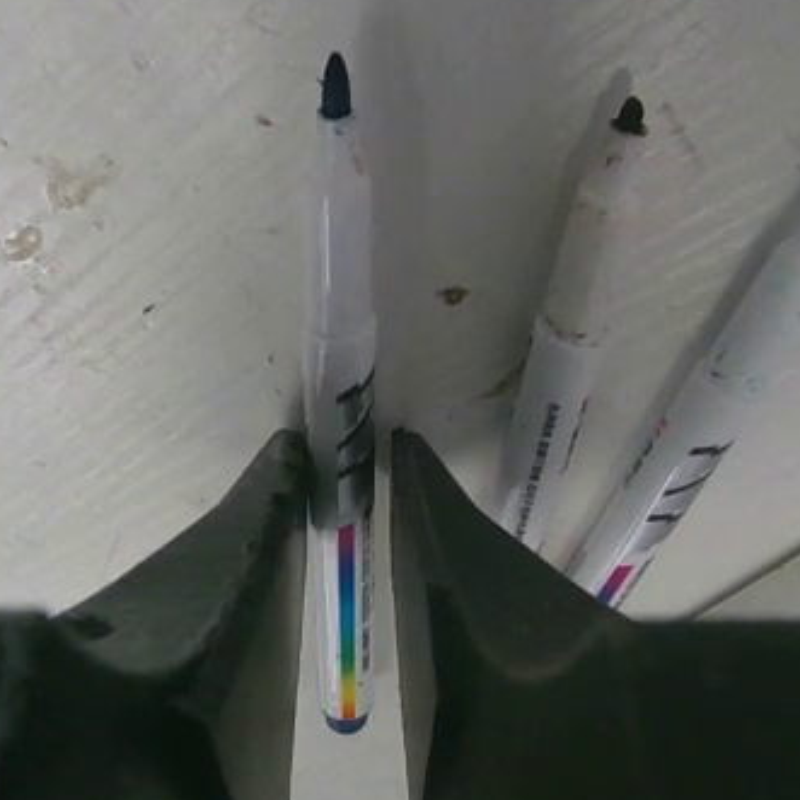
Prompt: Q: how far are the fingertips from the white plastic pen barrel @ (337, 317)?
A) 0.7 cm B) 6.6 cm C) 1.4 cm D) 3.0 cm
Response: D

